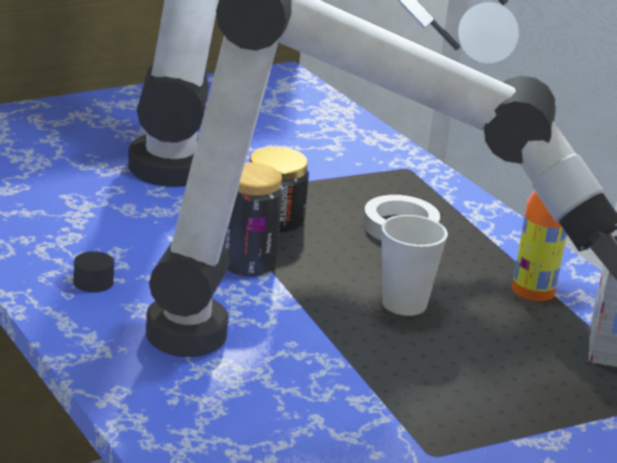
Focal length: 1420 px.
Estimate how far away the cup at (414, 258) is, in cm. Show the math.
Real span ≈ 12.7 cm
Edges: (414, 215), (414, 313)
Span in the image = 313 − 215 = 98 px
Depth = focal length × real span ÷ span in the image = 1420 × 12.7 ÷ 98 = 184.0 cm
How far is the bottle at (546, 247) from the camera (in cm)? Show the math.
Real span ≈ 5.6 cm
Edges: (520, 243), (563, 250)
Span in the image = √((563 − 520)² + (250 − 243)²) = 44 px
Depth = focal length × real span ÷ span in the image = 1420 × 5.6 ÷ 44 = 180.7 cm
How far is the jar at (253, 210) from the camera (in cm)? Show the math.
Real span ≈ 14.9 cm
Edges: (248, 276), (258, 163)
Span in the image = √((258 − 248)² + (276 − 163)²) = 113 px
Depth = focal length × real span ÷ span in the image = 1420 × 14.9 ÷ 113 = 187.2 cm
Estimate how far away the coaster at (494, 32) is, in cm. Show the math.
Real span ≈ 8.6 cm
Edges: (458, 32), (518, 32)
Span in the image = 518 − 458 = 60 px
Depth = focal length × real span ÷ span in the image = 1420 × 8.6 ÷ 60 = 203.5 cm
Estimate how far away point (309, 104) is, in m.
2.40
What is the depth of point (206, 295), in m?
1.65
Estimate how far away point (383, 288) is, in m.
1.83
